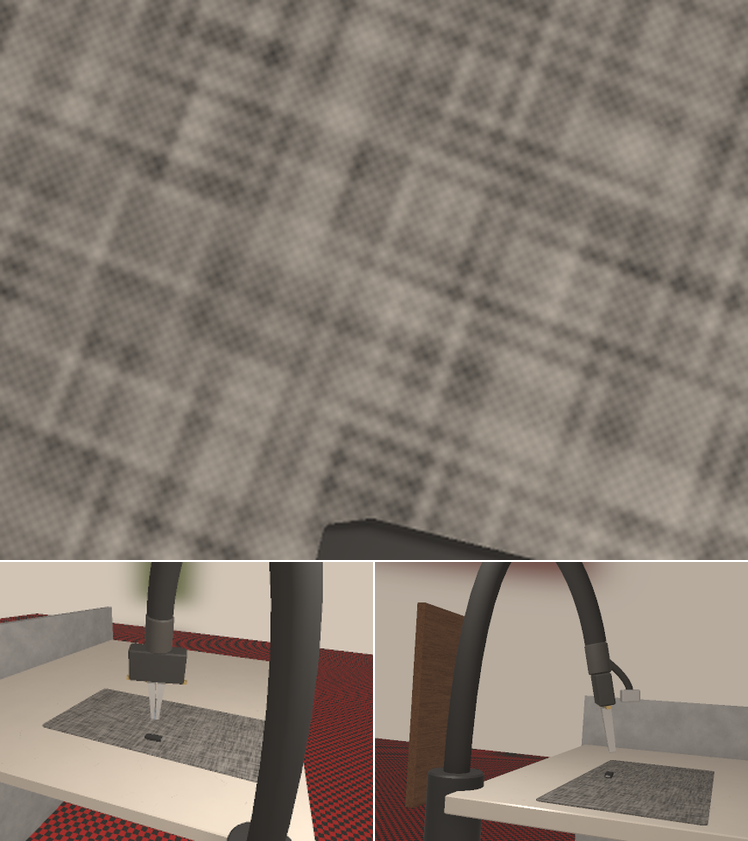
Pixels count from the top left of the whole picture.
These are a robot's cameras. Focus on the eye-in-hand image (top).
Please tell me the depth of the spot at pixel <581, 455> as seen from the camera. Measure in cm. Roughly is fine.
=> 14 cm.
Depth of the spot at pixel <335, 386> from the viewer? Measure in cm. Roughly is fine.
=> 15 cm.
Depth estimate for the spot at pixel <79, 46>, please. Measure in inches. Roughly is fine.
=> 6 in.
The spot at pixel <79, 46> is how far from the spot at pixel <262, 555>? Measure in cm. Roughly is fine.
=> 8 cm.
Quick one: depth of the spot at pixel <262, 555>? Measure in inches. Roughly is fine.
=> 6 in.
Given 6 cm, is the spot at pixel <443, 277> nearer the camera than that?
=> No.
